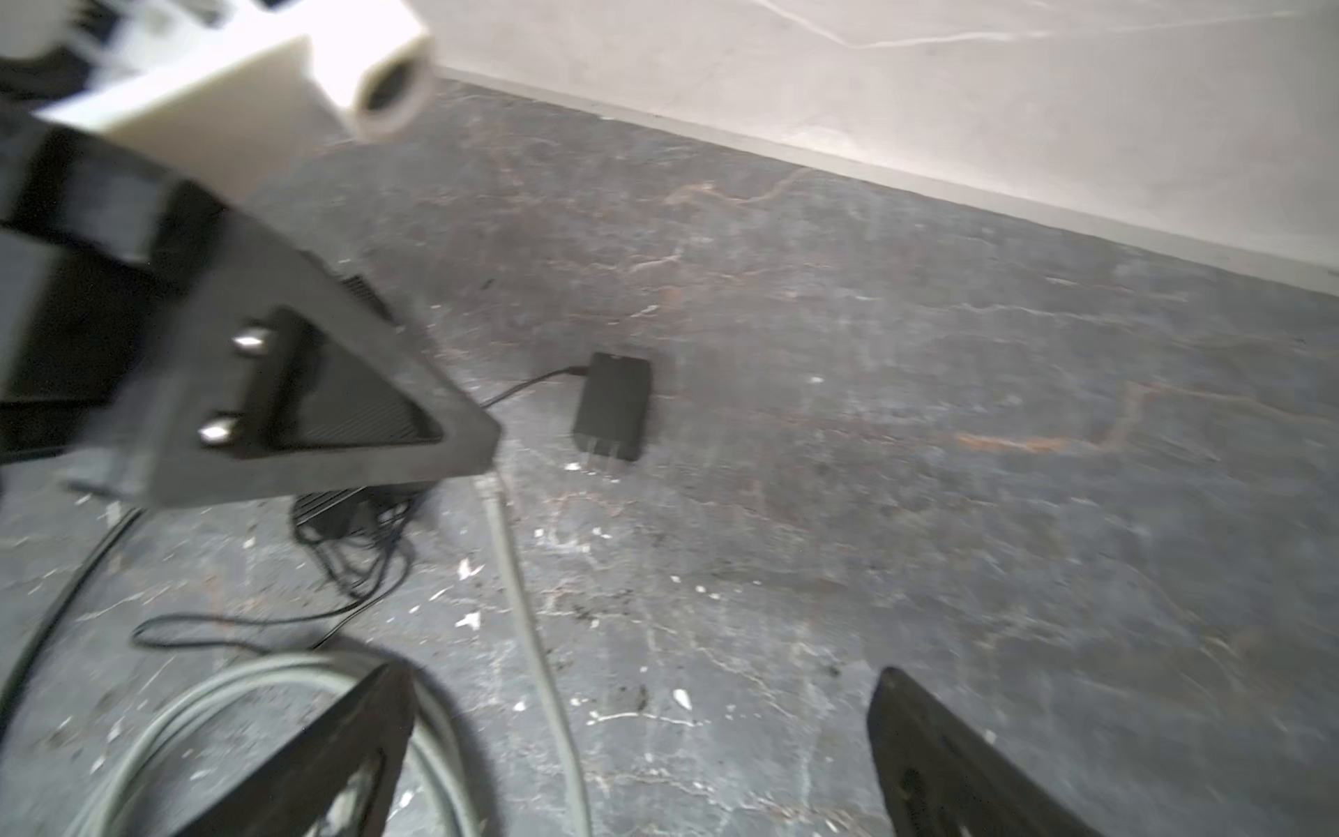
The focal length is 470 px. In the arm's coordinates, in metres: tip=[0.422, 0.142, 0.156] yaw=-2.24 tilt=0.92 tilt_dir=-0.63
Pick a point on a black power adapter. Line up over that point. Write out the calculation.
Black power adapter: pixel (612, 405)
Spot straight below the gripper: (651, 673)
Gap right in the picture ≈ -0.019 m
Gap up in the picture ≈ 0.122 m
Picture right, in the arm's axes = (cos(yaw), sin(yaw)) = (cos(-2.24), sin(-2.24)) = (-0.620, -0.784)
Picture up, in the arm's axes = (-sin(yaw), cos(yaw)) = (0.784, -0.620)
Move = gap right × picture right + gap up × picture up = -0.019 × (-0.620, -0.784) + 0.122 × (0.784, -0.620) = (0.107, -0.061) m
Target = tip + move = (0.422, 0.142) + (0.107, -0.061) = (0.529, 0.081) m
Length of the move = √(0.107² + (-0.061)²) = 0.123 m
Lined up before moving (within 0.02 m)? 0.123 ≥ 0.02, so no
